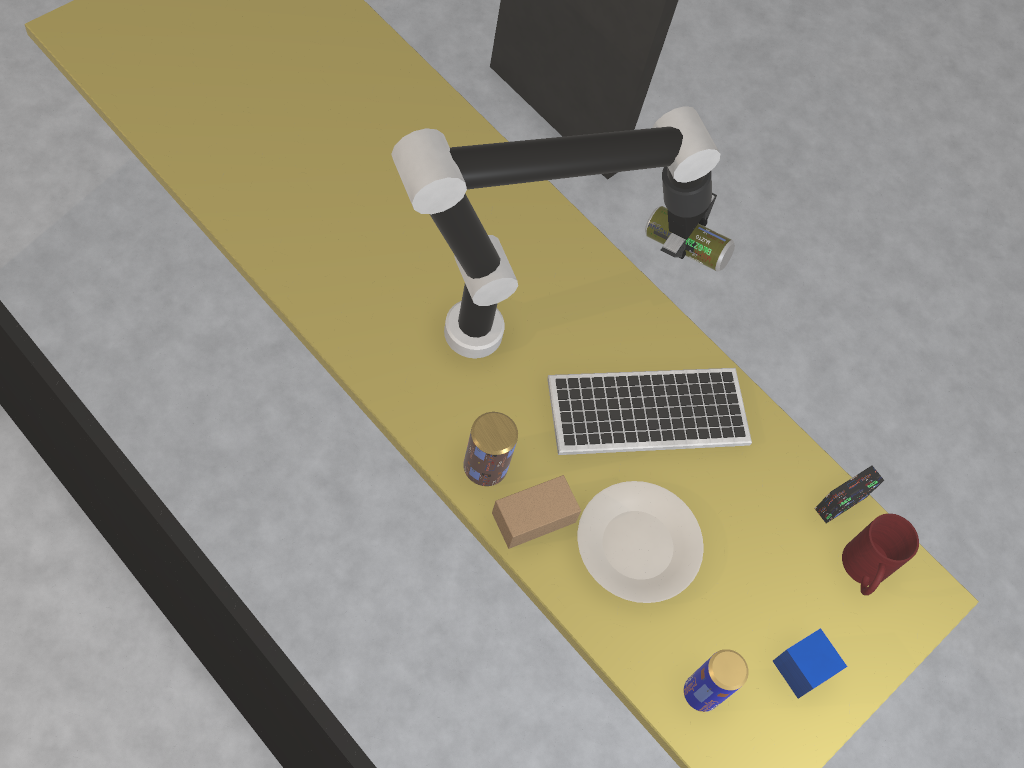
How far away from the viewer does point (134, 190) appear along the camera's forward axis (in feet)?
8.821

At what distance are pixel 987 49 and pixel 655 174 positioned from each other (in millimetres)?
1069

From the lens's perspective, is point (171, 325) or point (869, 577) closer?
point (869, 577)

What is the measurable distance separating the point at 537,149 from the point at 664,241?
43.0 cm

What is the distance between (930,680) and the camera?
2.404 metres

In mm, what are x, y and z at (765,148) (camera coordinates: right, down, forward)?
(626, -582, 2983)

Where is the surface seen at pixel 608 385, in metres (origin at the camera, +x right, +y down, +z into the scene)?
(0.148, 0.002, 1.852)

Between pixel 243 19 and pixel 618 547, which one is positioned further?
pixel 243 19

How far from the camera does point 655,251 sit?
2.796 m

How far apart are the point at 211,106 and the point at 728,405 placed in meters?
0.985

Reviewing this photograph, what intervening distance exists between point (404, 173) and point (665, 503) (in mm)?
650

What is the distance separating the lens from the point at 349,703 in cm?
223.6

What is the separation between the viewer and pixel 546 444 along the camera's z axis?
1.811 meters

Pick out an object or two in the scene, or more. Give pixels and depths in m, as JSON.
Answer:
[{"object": "plate", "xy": [640, 542], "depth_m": 1.754}, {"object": "can", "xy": [490, 448], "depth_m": 1.661}]

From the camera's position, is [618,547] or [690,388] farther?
[690,388]

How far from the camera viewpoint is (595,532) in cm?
174.6

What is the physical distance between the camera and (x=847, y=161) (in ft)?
9.835

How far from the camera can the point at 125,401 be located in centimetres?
245.4
